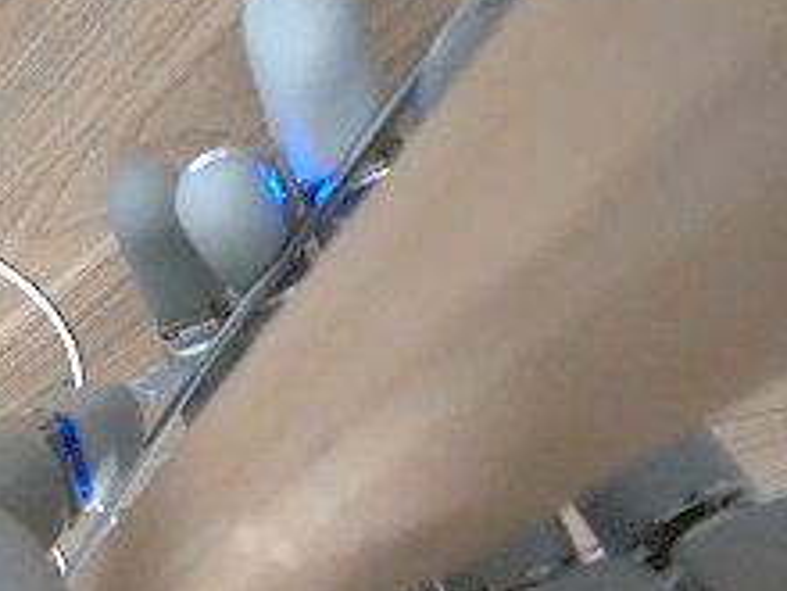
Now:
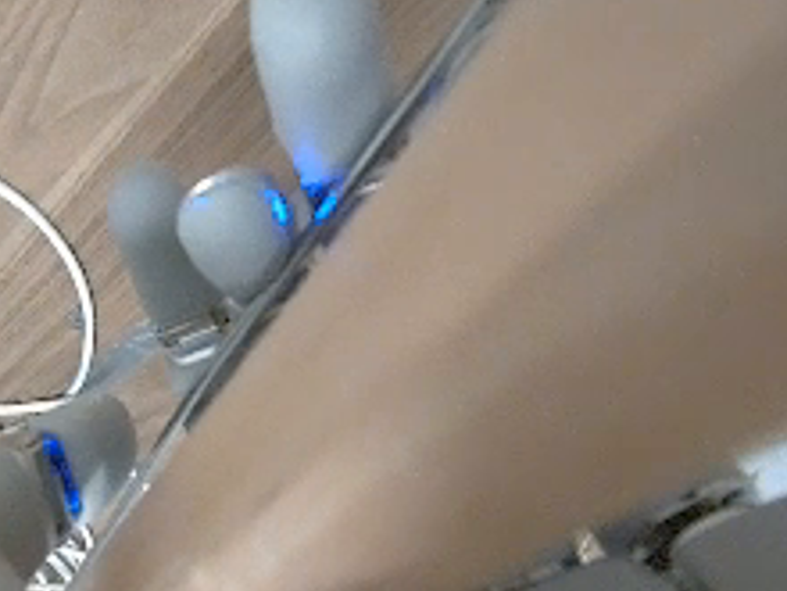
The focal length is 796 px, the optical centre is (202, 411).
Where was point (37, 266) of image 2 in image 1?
[37, 337]
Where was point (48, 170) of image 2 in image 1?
[54, 264]
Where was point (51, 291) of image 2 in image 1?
[48, 357]
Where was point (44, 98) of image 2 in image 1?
[57, 211]
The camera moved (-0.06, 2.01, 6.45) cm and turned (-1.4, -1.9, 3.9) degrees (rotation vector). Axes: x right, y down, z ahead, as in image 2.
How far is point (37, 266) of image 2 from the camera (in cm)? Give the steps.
Match in image 1: (37, 337)
Lens distortion: small, but non-square pixels can throw off triangulation
Estimated depth ~ 36.9 cm
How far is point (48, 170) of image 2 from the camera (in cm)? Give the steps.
Match in image 1: (54, 264)
Lens distortion: small, but non-square pixels can throw off triangulation
Estimated depth ~ 32.7 cm
